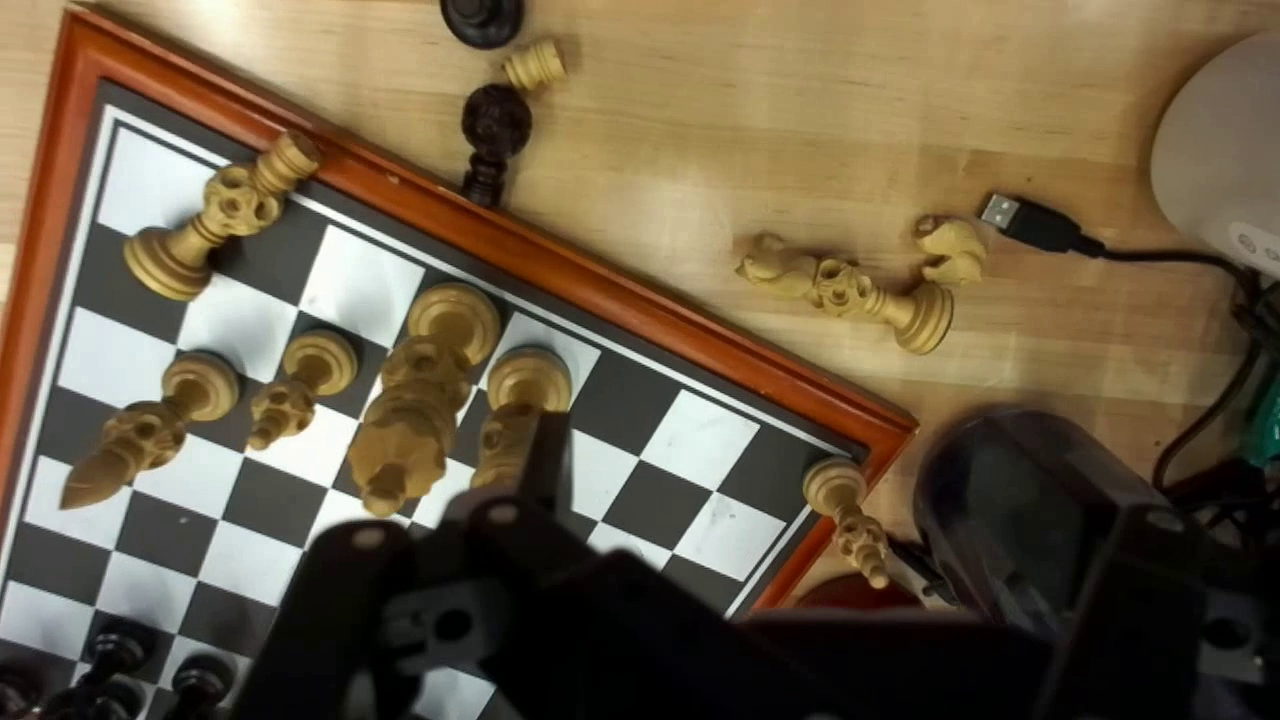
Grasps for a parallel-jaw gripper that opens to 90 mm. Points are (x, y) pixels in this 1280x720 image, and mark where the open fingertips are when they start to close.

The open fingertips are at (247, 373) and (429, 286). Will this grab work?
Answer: No

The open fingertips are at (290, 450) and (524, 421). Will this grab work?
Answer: Yes

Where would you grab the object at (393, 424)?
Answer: [[319, 468], [494, 393]]

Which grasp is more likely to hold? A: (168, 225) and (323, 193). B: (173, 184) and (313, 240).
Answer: B

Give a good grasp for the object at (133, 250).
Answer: [[195, 157], [293, 249]]

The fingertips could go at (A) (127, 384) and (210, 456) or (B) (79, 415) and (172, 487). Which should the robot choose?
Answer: B

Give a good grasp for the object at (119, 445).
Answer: [[55, 382], [200, 511]]

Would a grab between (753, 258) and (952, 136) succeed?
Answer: No

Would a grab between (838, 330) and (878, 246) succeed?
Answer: Yes

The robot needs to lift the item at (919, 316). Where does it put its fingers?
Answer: [[817, 329], [870, 239]]

